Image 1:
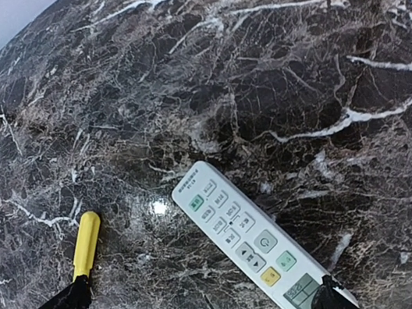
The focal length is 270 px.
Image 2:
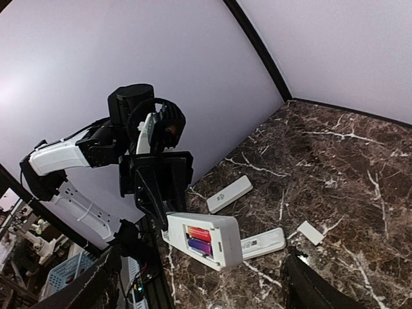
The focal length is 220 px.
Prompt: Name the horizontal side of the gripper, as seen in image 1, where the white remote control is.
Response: right

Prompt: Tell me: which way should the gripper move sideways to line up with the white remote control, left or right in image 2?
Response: right

